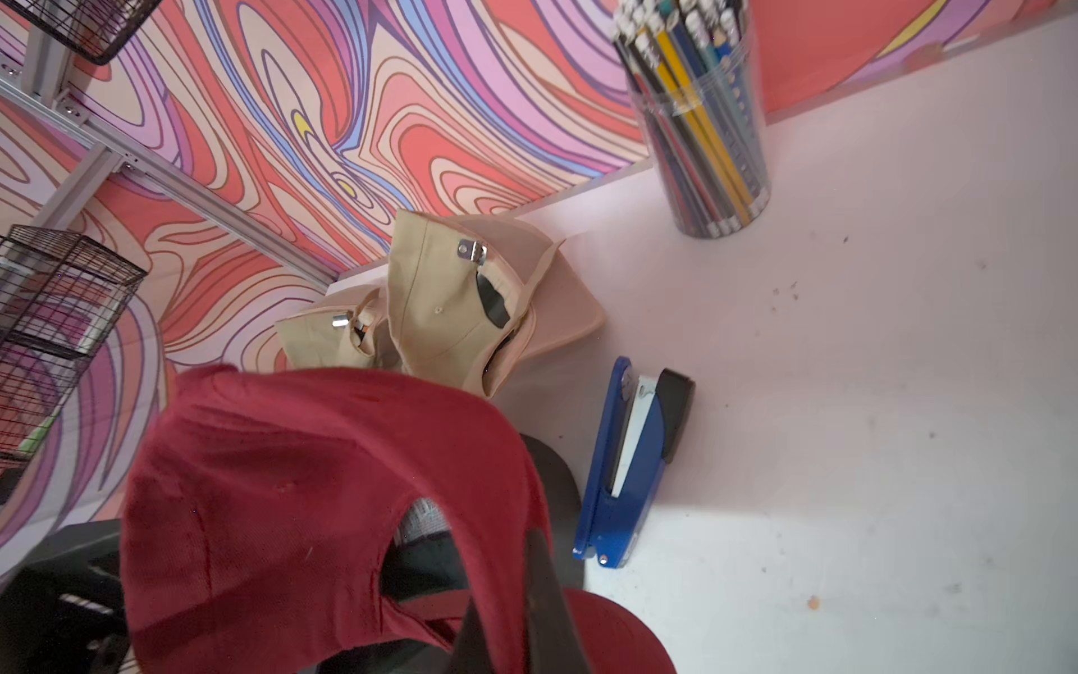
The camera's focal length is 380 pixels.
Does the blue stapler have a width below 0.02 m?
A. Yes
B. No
B.
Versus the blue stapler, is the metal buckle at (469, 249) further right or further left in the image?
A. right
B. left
B.
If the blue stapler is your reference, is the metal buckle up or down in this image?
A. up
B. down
A.
